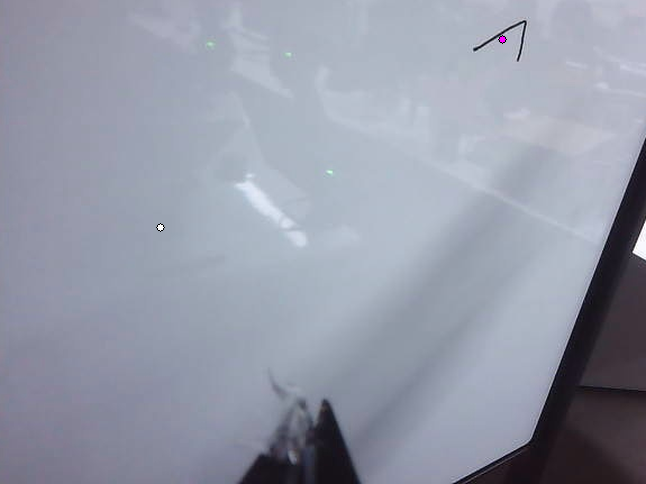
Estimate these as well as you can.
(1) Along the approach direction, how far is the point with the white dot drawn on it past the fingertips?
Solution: ~171mm
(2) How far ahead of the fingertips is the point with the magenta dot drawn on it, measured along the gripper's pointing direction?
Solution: ~319mm
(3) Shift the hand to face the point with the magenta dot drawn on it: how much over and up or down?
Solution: 109mm right and 12mm up
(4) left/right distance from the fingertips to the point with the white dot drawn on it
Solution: 99mm left
